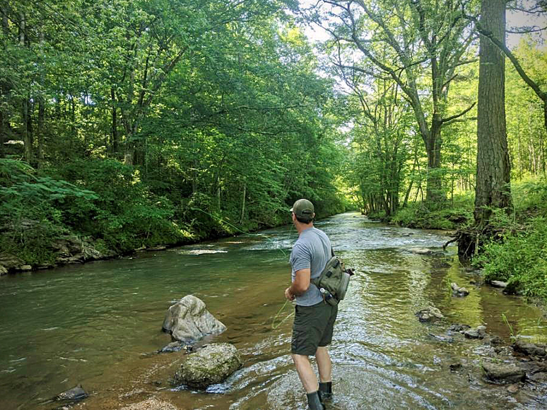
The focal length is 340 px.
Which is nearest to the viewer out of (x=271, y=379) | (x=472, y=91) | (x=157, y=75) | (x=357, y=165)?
(x=271, y=379)

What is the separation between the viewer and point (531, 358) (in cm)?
399

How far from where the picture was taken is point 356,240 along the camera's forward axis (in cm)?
1783

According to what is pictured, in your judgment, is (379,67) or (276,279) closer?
(276,279)

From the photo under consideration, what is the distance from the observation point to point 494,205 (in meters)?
9.54

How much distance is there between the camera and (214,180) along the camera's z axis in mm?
23544

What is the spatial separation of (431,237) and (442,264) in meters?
8.39

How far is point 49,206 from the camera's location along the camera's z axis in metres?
12.9

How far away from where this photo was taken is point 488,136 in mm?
10059

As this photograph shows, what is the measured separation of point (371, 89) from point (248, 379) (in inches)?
1271

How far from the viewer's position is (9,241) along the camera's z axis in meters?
12.0

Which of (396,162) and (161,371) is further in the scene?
(396,162)

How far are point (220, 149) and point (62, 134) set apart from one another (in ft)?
27.6

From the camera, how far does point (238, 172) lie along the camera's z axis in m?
23.5

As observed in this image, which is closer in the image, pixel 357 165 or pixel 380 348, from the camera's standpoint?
pixel 380 348

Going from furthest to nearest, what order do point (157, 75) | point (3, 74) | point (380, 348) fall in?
point (157, 75) → point (3, 74) → point (380, 348)

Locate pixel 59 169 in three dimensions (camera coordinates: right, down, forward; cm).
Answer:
(-951, -157, 1507)

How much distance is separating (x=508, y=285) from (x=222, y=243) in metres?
14.4

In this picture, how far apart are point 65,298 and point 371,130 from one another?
32.9 m

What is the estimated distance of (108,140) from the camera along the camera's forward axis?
19.7 m

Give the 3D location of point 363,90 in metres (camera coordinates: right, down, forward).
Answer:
(8.45, -10.77, 31.86)

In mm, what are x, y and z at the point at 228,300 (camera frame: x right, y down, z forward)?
(-1006, 2130, 7593)

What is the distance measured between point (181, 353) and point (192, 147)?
47.5 feet
